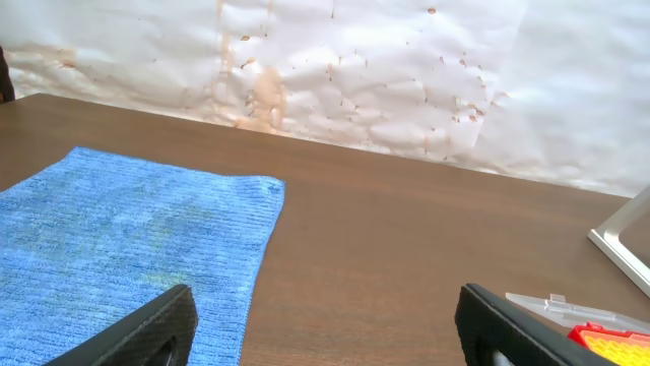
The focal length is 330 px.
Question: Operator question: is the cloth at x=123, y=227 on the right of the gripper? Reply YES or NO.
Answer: NO.

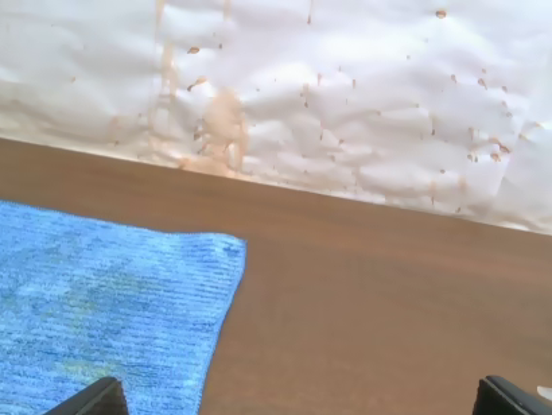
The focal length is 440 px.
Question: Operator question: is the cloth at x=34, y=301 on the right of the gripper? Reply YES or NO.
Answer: NO.

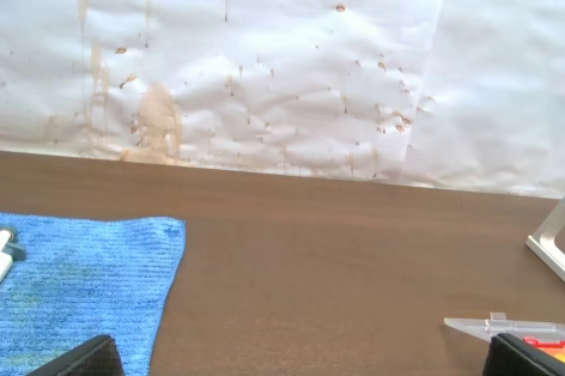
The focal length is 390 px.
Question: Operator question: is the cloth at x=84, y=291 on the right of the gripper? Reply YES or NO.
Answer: NO.

